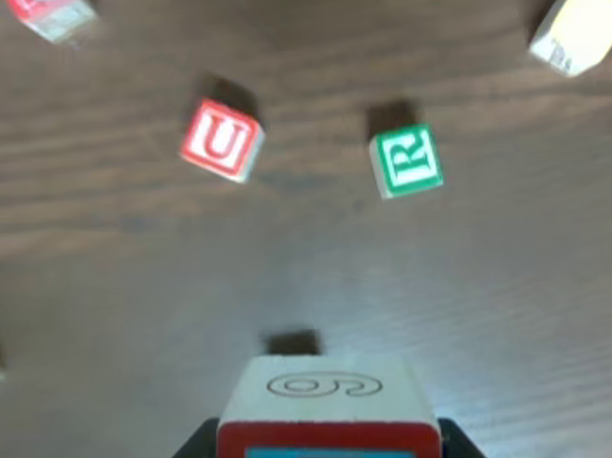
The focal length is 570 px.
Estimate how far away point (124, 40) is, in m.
0.30
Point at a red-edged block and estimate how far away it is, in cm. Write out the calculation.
Pixel: (222, 141)
Opposite edges: (190, 127), (256, 154)
Size in pixels = √((256 − 190)² + (154 − 127)²) = 71 px
True size ≈ 3.4 cm
Depth = focal length × true size / size in pixels = 570 × 3.4 / 71 = 27.3 cm
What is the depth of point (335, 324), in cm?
31.0
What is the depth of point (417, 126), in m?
0.30
